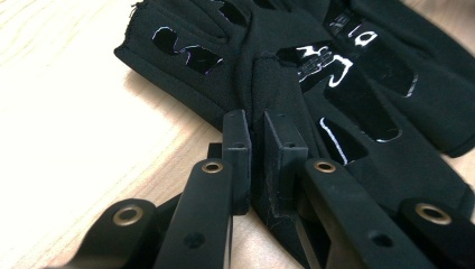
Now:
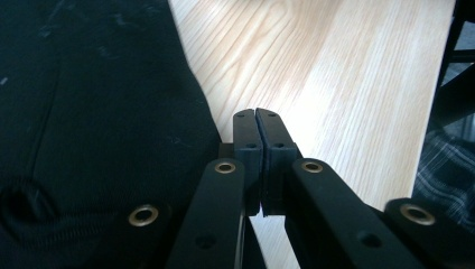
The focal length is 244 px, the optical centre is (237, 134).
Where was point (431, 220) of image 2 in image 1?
on the gripper
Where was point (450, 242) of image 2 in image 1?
on the gripper
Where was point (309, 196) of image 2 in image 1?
on the gripper
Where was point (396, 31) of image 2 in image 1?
out of view
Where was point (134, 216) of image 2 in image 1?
on the gripper
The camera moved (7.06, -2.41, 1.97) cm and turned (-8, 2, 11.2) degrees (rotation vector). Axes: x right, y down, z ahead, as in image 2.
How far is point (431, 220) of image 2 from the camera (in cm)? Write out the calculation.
Same point in image 1: it moves with the camera, so can't triangulate
Depth by eye ~ 5.7 cm
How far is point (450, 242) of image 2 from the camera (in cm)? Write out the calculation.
Same point in image 1: it moves with the camera, so can't triangulate
Depth by eye ~ 5.0 cm
